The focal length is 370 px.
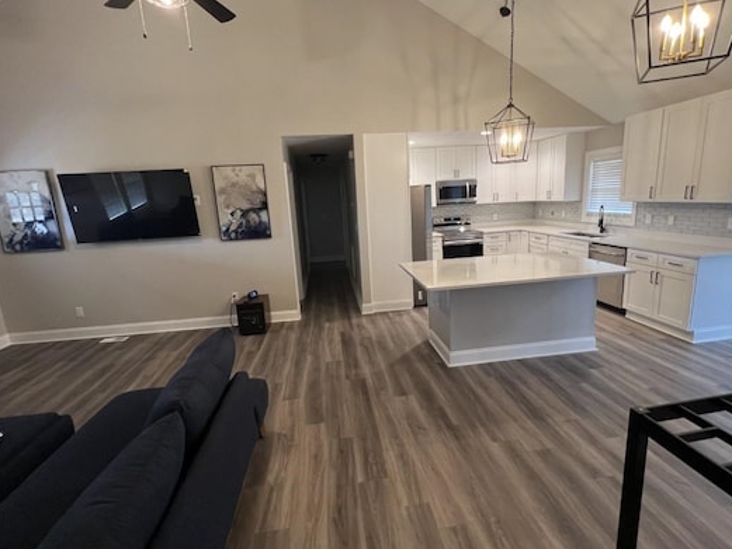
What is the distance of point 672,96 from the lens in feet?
12.9

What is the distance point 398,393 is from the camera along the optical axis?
312cm

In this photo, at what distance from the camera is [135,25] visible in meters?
4.22

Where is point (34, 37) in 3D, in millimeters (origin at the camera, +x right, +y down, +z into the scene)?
(-3632, -2614, 4186)

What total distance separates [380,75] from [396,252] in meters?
2.26

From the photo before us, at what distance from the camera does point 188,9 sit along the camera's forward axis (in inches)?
166

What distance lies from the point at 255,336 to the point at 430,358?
7.17 ft

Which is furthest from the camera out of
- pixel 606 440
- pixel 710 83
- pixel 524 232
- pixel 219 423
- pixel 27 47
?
pixel 524 232

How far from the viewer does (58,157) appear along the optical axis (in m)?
4.42

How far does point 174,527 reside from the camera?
1229 mm

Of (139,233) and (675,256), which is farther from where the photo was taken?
(139,233)

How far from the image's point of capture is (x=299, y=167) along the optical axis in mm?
8421

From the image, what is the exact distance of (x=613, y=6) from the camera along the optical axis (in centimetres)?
328

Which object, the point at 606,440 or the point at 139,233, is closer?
the point at 606,440

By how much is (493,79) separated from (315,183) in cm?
519

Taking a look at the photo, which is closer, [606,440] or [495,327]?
[606,440]

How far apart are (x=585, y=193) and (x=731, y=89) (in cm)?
236

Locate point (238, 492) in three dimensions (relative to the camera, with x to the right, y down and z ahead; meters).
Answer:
(-0.59, 1.01, 1.76)

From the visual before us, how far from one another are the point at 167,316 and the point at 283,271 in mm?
1583

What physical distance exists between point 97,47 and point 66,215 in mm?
1953

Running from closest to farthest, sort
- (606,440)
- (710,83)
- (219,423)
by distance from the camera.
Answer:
(219,423), (606,440), (710,83)

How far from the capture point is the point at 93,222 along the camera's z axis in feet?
14.9

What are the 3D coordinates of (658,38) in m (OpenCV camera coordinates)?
(2.76, -2.22, 3.38)
